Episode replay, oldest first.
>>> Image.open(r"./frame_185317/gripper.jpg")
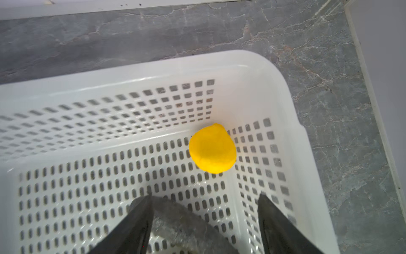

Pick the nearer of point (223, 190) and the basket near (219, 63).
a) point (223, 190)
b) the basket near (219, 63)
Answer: b
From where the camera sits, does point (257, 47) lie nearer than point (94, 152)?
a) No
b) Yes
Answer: a
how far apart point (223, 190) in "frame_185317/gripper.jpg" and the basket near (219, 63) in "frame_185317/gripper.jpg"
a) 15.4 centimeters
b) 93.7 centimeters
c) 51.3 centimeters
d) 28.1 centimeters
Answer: a
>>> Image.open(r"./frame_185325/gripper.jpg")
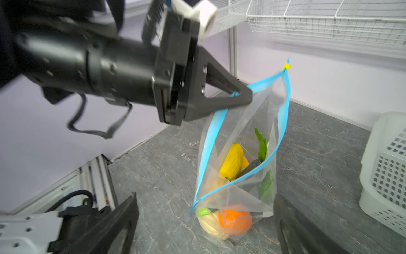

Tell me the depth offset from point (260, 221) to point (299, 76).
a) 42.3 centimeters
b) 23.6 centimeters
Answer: b
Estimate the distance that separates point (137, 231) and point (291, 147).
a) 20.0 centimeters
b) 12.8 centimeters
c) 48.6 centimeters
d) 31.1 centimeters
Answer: c
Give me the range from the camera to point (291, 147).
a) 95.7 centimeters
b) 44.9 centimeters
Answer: b
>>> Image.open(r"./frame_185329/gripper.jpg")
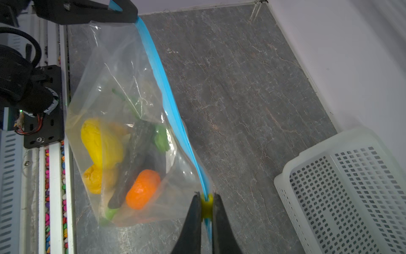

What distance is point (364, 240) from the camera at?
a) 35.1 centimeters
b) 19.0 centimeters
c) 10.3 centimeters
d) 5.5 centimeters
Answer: a
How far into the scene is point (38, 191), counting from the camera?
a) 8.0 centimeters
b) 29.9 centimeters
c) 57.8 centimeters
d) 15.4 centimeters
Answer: b
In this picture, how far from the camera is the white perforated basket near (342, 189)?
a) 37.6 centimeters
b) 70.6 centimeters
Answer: a
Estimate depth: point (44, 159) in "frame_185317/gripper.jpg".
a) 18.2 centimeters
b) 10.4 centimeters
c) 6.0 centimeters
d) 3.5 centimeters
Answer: a
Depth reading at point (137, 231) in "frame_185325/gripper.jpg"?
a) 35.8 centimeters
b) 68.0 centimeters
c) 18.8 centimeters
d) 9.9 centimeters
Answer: a
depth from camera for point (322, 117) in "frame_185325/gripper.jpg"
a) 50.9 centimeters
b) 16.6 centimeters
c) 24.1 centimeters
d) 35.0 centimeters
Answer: a
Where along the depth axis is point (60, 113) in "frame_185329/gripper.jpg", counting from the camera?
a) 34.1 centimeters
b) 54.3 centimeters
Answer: a
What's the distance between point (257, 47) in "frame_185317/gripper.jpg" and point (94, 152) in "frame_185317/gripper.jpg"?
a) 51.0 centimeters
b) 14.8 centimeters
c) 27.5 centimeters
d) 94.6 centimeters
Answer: c
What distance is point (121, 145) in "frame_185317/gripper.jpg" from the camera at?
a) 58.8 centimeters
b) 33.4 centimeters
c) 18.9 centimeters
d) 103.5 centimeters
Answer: c
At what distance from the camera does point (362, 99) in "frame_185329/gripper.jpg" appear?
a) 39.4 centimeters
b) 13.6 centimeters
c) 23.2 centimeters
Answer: a
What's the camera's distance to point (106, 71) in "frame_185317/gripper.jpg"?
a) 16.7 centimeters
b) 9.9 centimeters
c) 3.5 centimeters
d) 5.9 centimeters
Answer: b
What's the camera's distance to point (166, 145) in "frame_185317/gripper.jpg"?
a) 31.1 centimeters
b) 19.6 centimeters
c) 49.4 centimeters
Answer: b
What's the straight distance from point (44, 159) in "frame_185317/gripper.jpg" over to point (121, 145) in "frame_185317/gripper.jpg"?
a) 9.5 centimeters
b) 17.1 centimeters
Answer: a
